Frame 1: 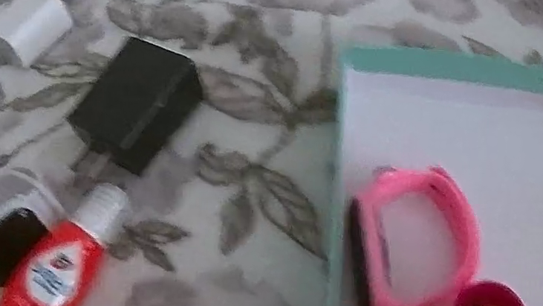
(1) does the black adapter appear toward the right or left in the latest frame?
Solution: left
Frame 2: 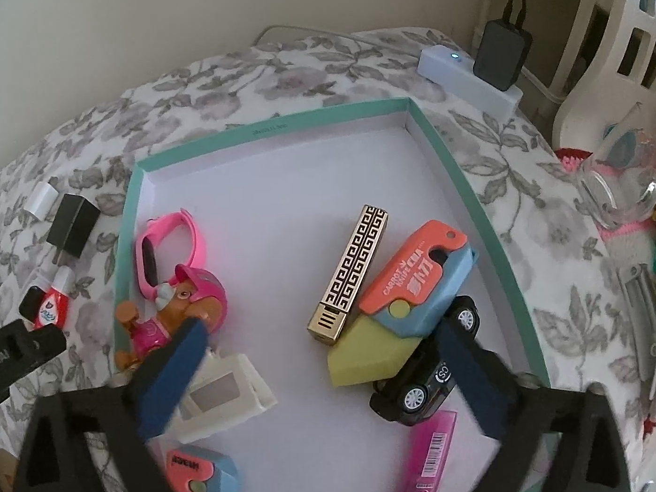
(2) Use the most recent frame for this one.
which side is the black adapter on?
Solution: right
